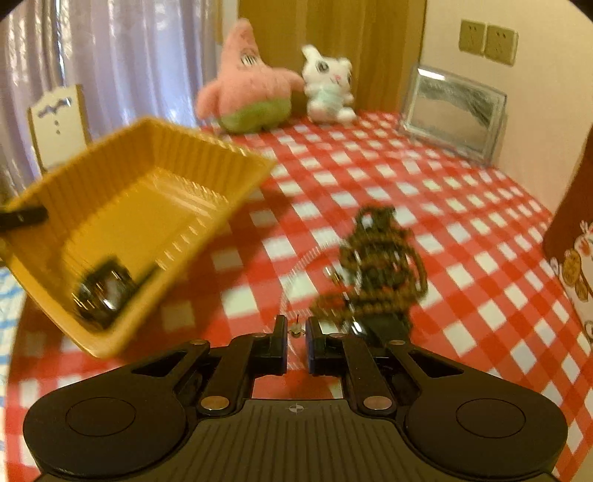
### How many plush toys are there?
Two

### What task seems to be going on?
Picking up a small item from the table

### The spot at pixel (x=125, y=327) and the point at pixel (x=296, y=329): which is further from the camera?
The point at pixel (x=296, y=329).

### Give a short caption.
A black gripper reaches over a red and white checkered table with a yellow basket and a tangled brown pile.

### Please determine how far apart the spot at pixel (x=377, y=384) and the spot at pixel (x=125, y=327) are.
Approx. 14.7 cm.

